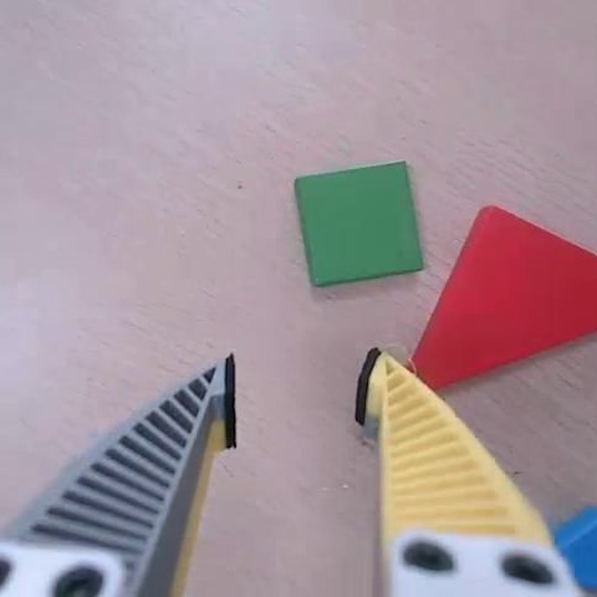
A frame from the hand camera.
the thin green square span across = 4 centimeters
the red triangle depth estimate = 19 centimeters
